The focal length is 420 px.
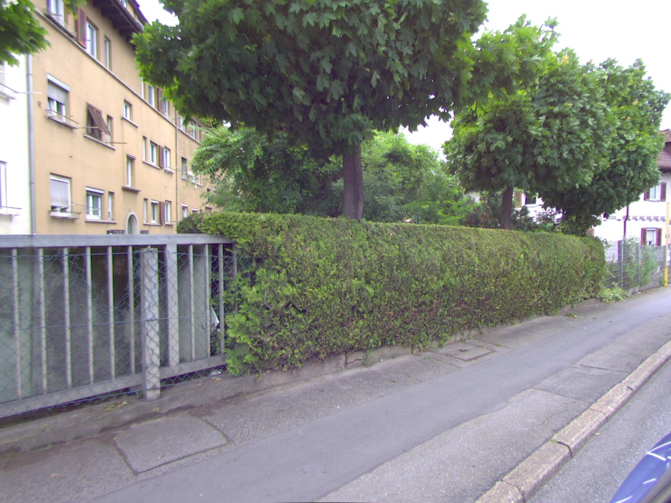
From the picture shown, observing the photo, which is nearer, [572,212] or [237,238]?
[237,238]

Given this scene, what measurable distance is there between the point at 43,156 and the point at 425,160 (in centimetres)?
1149

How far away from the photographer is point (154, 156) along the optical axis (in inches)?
868

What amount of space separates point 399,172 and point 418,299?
290 inches

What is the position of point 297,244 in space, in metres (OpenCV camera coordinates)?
(-0.35, -0.07, 3.87)

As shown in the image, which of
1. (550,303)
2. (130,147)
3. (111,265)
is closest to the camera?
(111,265)

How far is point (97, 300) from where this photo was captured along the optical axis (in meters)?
3.04

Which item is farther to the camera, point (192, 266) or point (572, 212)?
point (572, 212)

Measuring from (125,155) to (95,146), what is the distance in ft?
8.07

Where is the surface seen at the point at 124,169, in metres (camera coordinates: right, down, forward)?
(-9.14, -3.40, 17.81)

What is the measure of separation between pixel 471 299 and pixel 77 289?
496 centimetres

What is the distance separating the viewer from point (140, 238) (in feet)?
10.2

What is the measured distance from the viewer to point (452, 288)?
18.6 ft

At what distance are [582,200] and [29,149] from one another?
14996mm

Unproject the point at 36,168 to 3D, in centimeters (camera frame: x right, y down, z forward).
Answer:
(-877, -235, 1198)

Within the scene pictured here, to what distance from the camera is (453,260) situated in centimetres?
562

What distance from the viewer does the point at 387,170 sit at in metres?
11.5

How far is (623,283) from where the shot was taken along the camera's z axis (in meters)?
12.8

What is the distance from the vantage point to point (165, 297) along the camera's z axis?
3340 millimetres

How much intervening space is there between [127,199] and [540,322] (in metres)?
17.1

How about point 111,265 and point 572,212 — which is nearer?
point 111,265

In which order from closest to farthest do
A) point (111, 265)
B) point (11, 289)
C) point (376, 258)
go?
point (11, 289) → point (111, 265) → point (376, 258)

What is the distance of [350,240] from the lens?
437 centimetres
